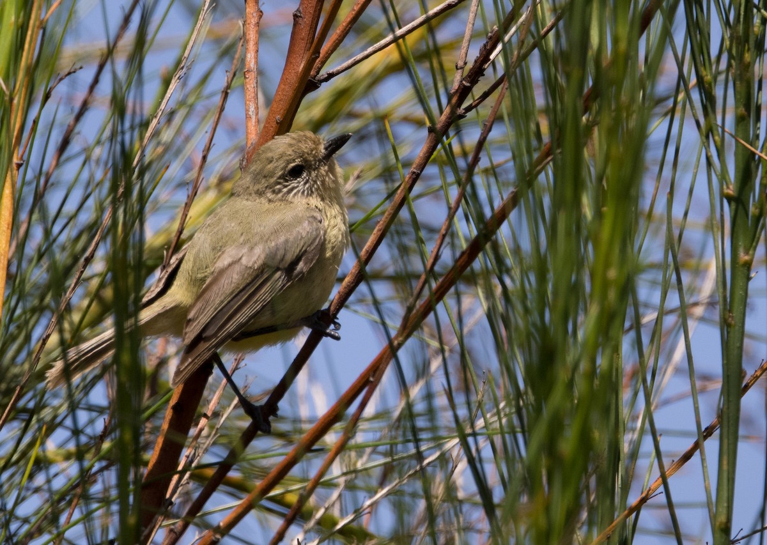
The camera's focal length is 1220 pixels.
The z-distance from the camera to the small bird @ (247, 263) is 29 centimetres.
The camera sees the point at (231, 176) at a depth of 30 centimetres.
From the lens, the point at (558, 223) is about 14 centimetres away.
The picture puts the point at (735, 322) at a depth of 16 centimetres.
